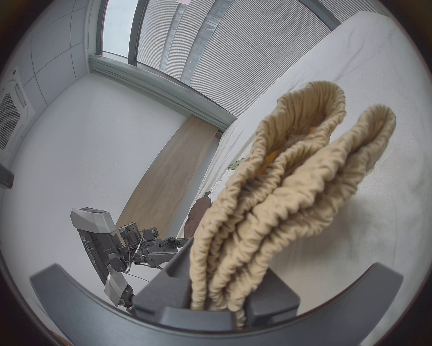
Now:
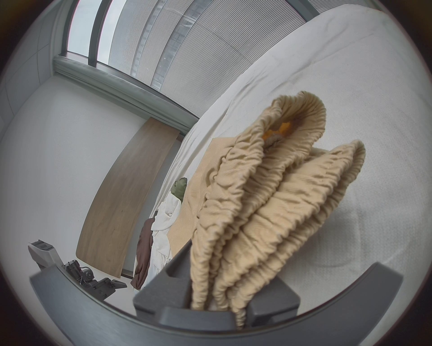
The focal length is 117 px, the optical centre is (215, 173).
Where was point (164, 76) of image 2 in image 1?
[206, 78]
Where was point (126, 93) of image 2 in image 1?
[170, 91]
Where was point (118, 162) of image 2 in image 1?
[163, 152]
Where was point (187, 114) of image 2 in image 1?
[226, 113]
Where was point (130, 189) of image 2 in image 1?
[175, 176]
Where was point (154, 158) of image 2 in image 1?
[197, 151]
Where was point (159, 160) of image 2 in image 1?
[201, 152]
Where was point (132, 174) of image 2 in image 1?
[176, 163]
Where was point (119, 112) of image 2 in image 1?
[161, 109]
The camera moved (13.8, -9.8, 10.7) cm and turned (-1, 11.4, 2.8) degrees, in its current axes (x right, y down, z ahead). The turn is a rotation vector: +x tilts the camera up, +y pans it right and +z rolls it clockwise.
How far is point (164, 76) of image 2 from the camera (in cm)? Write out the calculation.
Match in image 1: (206, 78)
Lens distortion: too large to triangulate
Estimated depth ~ 86.7 cm
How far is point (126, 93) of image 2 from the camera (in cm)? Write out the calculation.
Match in image 1: (170, 91)
Lens distortion: too large to triangulate
Estimated depth ~ 83.8 cm
